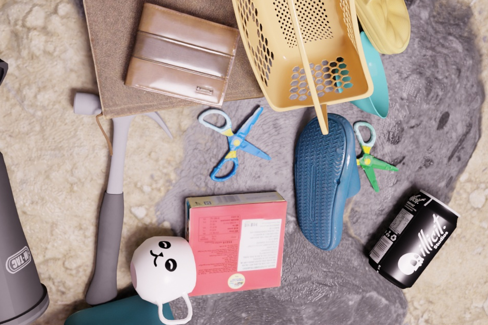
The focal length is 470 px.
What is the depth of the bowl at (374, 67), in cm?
65.5
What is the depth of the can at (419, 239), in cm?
75.6
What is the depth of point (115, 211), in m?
0.62
